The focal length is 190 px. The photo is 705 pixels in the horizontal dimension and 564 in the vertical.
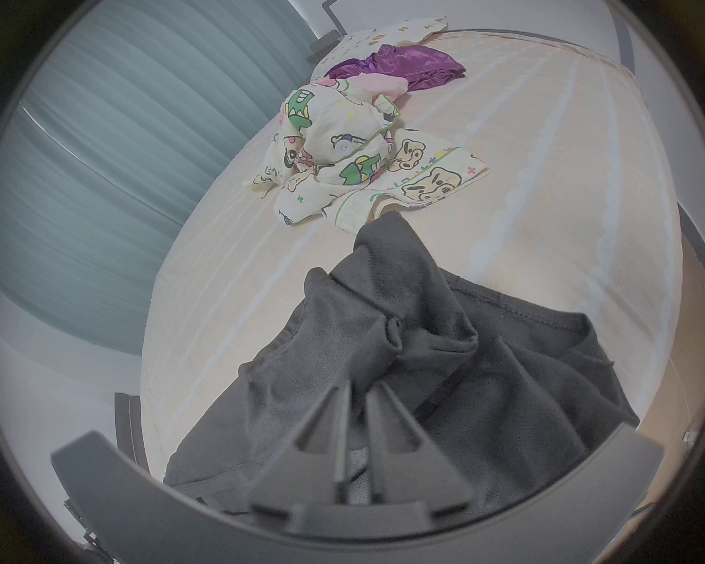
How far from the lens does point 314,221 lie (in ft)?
0.68

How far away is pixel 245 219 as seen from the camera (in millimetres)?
313

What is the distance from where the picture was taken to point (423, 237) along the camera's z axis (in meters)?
0.14

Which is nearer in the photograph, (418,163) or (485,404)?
(485,404)

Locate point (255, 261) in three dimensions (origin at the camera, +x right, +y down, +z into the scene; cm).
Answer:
(-12.9, -2.7, 23.7)

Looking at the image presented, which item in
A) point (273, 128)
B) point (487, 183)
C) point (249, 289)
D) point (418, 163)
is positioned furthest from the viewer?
point (273, 128)

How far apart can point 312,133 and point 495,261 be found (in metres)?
0.17

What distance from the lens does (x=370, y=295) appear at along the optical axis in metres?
0.14

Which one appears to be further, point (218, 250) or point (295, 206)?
point (218, 250)

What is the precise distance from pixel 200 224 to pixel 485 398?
2.680 ft

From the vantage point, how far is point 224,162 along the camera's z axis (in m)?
1.03

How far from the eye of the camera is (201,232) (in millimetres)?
485

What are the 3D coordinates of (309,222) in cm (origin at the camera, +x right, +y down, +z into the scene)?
(-4.9, -6.8, 21.0)

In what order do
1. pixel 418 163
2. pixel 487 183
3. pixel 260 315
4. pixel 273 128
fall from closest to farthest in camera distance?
pixel 487 183, pixel 418 163, pixel 260 315, pixel 273 128

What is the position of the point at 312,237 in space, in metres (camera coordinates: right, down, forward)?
(-0.042, -0.048, 0.198)

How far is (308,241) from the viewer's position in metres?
0.20

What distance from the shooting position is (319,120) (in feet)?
0.42

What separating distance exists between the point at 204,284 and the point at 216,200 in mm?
417

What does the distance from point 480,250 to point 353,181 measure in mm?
129

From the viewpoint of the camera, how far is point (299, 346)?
0.15 m

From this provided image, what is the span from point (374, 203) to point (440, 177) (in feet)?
0.23

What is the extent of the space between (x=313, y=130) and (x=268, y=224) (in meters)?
0.16

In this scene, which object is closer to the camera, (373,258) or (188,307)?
(373,258)
